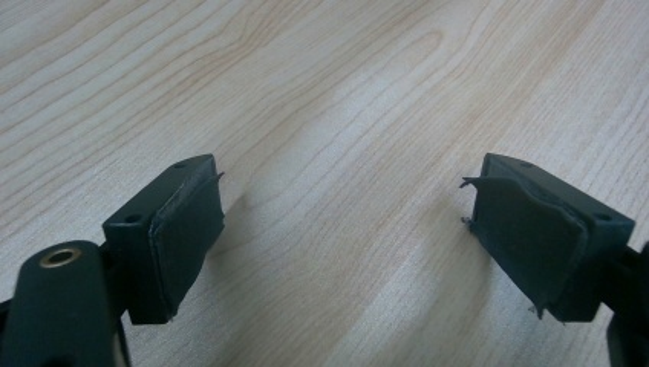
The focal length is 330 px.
what is distance of the surface at (421,272) to the camera
Write numbers in words. Ten centimetres
Checking: how far is the surface at (231,230) from my camera right now? Write numbers in words. Ten centimetres
distance from camera to the surface at (342,40)? Write numbers in words. Thirteen centimetres
Distance from the surface at (231,230) to the surface at (342,40)? Write numbers in words. Nine centimetres
